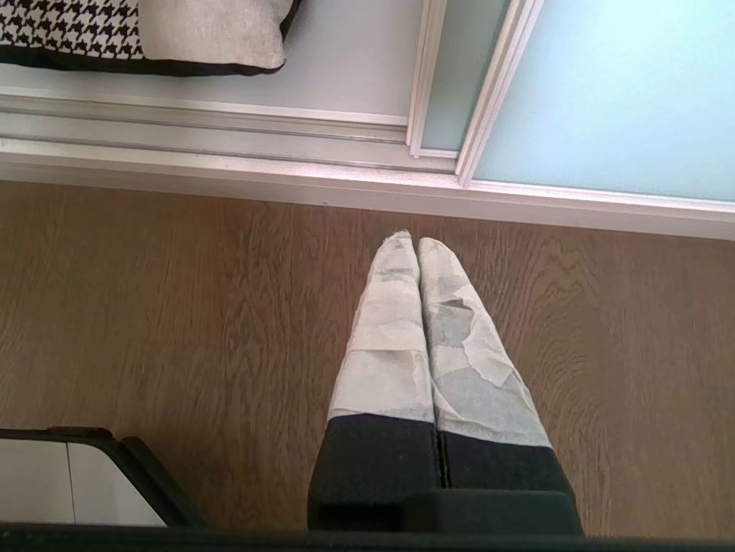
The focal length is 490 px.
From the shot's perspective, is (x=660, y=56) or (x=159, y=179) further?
(x=159, y=179)

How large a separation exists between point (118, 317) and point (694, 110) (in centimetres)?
72.5

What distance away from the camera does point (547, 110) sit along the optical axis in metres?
0.498

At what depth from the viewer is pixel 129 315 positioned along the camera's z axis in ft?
2.214

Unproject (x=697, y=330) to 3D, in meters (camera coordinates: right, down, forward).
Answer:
(0.460, 0.076, 0.679)

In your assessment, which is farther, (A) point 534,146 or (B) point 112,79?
(B) point 112,79

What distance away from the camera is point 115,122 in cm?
68.4

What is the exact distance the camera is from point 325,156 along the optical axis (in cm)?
67.4

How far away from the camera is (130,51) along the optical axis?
603mm

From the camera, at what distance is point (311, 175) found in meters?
0.669

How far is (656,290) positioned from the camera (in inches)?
27.24

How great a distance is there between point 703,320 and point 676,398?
4.73 inches

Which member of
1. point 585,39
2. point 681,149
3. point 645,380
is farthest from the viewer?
point 645,380

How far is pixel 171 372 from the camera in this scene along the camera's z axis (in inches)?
25.73

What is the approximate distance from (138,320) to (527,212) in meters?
0.560

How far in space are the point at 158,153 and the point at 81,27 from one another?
0.168 metres

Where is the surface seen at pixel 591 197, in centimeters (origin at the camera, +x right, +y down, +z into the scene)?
(29.6, -10.4, 64.8)

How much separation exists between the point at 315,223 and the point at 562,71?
386mm

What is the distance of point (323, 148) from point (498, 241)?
0.918ft

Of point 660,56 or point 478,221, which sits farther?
point 478,221

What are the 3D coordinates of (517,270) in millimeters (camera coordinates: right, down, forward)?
(212, -8, 697)

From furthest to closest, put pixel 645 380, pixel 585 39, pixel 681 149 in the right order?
pixel 645 380
pixel 681 149
pixel 585 39

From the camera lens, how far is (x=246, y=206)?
0.722m
